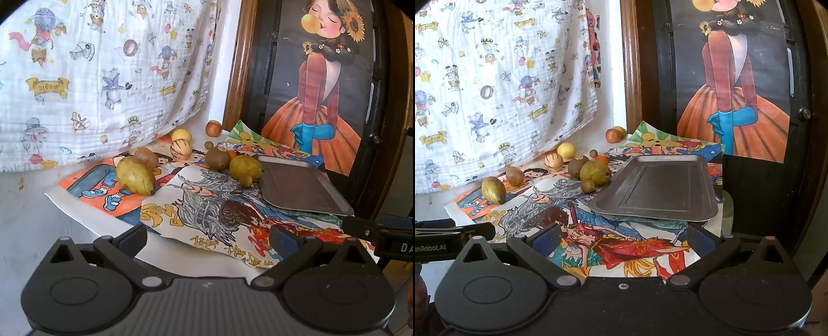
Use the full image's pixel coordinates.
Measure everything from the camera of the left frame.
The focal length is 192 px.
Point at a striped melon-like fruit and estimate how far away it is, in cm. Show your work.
Position in the image: (180, 149)
Edge pixels: (172, 154), (190, 145)
Apparent size = sqrt((190 - 172)**2 + (154 - 145)**2) = 20 px
True size ~ 4.8 cm
Distance from the camera = focal length * true size / apparent size = 192 * 4.8 / 20 = 46.1 cm
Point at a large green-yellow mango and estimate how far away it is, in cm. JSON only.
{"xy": [135, 178], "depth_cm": 26.3}
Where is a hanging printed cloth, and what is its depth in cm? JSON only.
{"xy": [90, 78], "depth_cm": 22.7}
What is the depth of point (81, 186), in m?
0.259
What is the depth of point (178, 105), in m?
0.541
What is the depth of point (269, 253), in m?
0.206
